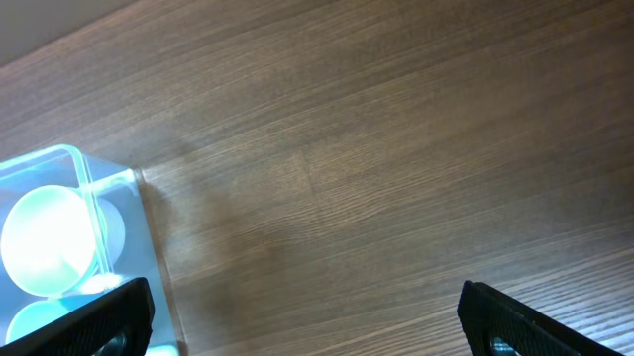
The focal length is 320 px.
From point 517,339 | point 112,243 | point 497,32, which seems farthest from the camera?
point 497,32

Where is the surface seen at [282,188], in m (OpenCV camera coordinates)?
(-0.038, 0.014, 0.386)

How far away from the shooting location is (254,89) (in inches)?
15.95

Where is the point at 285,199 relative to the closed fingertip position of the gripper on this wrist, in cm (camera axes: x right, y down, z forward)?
(-3.4, -0.8, 28.9)

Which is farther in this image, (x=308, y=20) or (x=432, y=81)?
(x=308, y=20)

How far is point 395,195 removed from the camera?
365 millimetres

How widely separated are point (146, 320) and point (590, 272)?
0.41m

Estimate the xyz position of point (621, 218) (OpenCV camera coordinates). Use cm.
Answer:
(31.6, 4.3, 32.8)

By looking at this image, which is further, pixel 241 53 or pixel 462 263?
pixel 241 53

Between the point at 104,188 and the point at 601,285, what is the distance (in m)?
0.53

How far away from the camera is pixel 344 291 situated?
0.36 meters

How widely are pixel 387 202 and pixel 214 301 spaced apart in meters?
0.24

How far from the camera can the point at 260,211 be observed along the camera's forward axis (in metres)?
0.39

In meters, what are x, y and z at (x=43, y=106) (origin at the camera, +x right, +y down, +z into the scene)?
(-0.385, -0.100, 0.451)

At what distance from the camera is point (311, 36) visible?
40.1cm

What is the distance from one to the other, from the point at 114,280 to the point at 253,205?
159mm

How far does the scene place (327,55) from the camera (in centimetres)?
39.5

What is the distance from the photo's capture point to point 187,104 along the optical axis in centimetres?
41.7

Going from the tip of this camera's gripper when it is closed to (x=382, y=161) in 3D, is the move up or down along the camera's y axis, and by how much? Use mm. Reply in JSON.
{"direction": "up", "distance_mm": 52}

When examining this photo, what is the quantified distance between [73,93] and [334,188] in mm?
390

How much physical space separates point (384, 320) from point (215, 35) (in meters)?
0.41

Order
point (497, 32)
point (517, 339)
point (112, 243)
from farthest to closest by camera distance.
point (497, 32)
point (112, 243)
point (517, 339)

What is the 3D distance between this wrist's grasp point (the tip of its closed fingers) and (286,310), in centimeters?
30.1

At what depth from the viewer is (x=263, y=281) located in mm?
377

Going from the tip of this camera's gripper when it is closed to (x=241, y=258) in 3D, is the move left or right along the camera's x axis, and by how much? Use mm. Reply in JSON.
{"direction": "left", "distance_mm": 87}

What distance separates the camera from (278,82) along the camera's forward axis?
1.316 ft

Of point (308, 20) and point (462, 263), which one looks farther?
point (308, 20)
